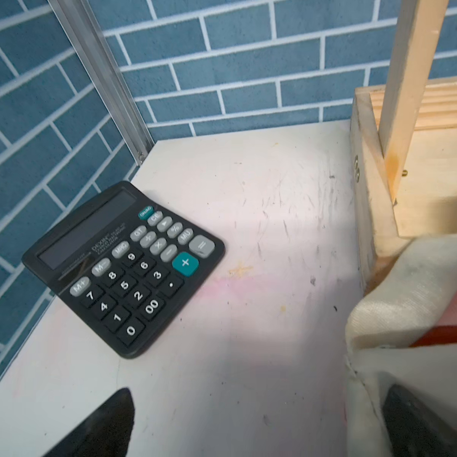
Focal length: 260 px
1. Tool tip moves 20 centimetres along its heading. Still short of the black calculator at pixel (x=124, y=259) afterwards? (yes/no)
no
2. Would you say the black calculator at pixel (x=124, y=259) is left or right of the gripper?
left
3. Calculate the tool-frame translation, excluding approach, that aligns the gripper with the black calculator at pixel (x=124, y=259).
11.9 centimetres to the left / 2.5 centimetres down
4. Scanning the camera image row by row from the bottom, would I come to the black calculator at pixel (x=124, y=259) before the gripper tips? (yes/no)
no
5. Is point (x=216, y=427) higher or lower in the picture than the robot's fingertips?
lower
